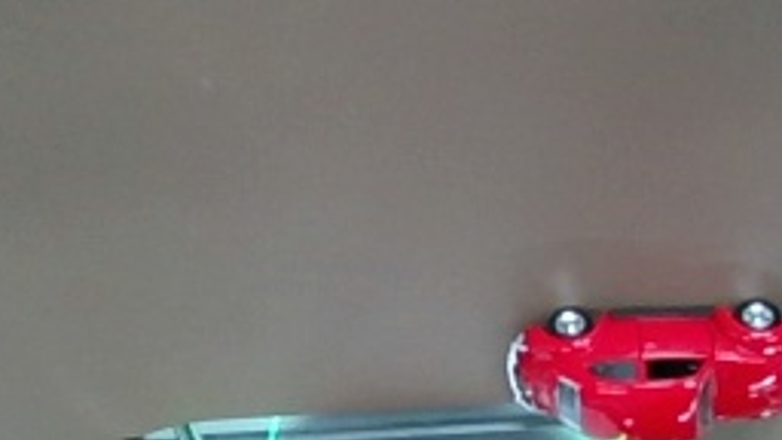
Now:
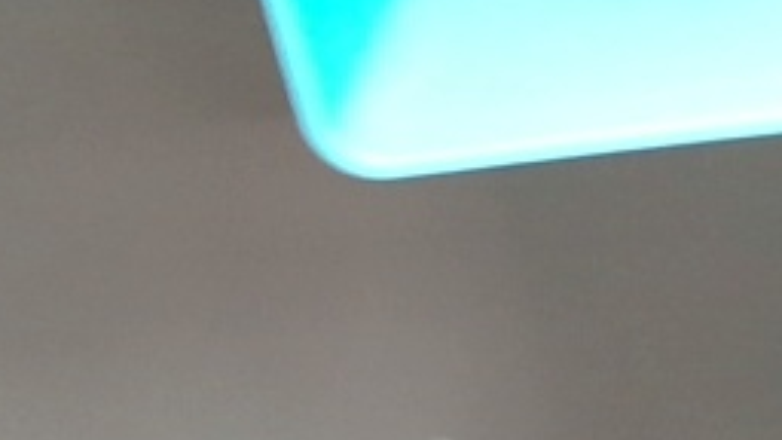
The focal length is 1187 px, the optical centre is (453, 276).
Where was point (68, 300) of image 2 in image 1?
out of view
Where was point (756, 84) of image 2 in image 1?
out of view
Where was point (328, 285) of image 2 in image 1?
out of view
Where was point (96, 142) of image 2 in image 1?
out of view
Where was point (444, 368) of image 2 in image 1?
out of view
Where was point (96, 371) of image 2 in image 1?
out of view
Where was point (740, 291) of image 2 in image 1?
out of view
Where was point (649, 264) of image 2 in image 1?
out of view
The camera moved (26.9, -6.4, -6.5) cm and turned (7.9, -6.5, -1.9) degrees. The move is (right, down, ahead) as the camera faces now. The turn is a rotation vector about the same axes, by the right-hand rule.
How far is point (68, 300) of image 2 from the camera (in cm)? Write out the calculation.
Same point in image 1: out of view, so can't triangulate
Depth ≈ 40.1 cm
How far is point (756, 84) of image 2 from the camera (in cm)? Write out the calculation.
Same point in image 1: out of view, so can't triangulate
Depth ≈ 23.7 cm
